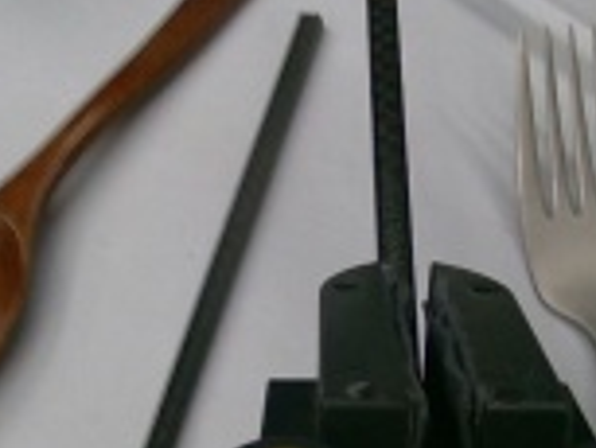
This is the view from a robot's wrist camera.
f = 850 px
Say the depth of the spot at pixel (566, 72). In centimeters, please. 20.7 centimeters
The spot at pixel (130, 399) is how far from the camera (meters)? 0.171 meters
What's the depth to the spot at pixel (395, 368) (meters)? 0.077 meters
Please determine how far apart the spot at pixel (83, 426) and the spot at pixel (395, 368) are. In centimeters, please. 10.9 centimeters
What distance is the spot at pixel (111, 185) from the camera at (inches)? 8.2 inches
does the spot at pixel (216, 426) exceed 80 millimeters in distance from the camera Yes
